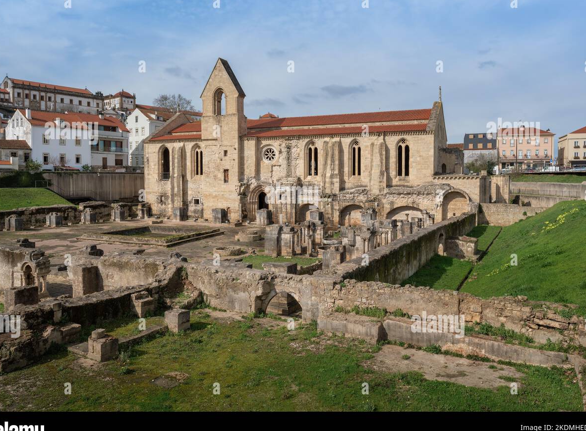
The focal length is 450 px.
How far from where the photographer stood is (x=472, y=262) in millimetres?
26045

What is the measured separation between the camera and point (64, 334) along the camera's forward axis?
11682 millimetres

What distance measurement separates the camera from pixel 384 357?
34.9 feet

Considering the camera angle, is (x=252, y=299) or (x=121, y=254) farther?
(x=121, y=254)

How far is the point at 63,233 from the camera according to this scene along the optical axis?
3577 cm

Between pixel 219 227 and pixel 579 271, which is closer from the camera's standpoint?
pixel 579 271

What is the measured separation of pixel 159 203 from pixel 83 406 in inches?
1796

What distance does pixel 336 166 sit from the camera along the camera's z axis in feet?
146

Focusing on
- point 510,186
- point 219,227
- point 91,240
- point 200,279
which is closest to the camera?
point 200,279

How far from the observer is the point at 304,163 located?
4668 cm

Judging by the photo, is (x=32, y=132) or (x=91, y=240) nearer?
(x=91, y=240)

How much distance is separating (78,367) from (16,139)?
57.1 metres

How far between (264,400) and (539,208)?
38975 mm

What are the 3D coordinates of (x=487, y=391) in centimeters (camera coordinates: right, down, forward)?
(374, 338, 866)

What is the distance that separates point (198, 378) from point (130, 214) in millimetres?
42532

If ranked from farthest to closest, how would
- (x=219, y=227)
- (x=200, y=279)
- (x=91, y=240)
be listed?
(x=219, y=227)
(x=91, y=240)
(x=200, y=279)

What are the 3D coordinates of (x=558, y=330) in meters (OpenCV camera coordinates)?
(6.01, 2.60, 10.23)

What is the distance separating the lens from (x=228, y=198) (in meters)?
48.3

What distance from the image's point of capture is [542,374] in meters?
9.29

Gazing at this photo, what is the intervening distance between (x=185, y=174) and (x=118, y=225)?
12.0m

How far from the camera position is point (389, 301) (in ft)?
41.6

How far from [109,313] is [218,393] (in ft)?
21.5

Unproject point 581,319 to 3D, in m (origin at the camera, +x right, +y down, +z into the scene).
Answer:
(6.37, 2.29, 9.97)
